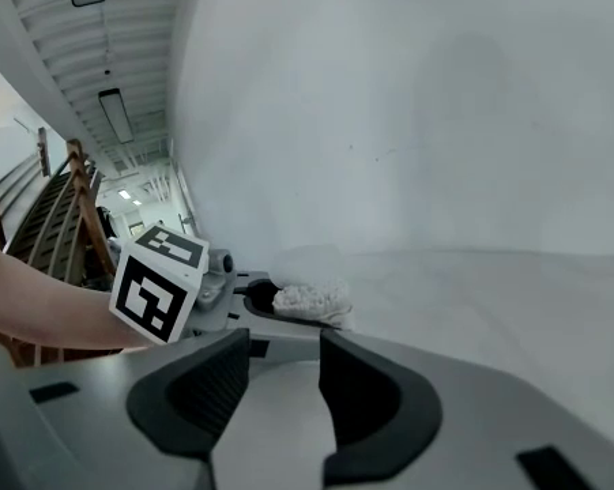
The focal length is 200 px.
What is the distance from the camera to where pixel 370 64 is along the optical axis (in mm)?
286

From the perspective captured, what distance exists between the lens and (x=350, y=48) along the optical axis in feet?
0.954

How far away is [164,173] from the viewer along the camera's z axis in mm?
3128

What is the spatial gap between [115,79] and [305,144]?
2337 millimetres

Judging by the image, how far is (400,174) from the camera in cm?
35.1

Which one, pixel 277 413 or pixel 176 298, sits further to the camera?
pixel 277 413

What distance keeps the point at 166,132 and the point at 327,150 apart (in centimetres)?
312.2

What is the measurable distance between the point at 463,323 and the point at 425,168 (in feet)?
0.809

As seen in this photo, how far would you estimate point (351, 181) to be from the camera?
0.442 meters

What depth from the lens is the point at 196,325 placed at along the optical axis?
4.98 inches

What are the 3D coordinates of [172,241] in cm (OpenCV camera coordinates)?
(-11.3, -0.1, 15.2)

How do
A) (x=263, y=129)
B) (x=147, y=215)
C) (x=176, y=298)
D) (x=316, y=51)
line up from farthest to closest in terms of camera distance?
(x=147, y=215) > (x=263, y=129) > (x=316, y=51) > (x=176, y=298)

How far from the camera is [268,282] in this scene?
0.707 feet

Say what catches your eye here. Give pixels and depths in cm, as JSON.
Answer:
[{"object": "swabs", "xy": [309, 301], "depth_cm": 17.5}]

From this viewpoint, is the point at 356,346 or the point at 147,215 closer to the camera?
the point at 356,346

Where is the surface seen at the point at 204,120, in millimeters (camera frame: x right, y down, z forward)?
(-600, -742, 998)

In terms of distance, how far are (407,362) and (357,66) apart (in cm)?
44.8

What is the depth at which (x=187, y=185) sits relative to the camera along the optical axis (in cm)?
218.6
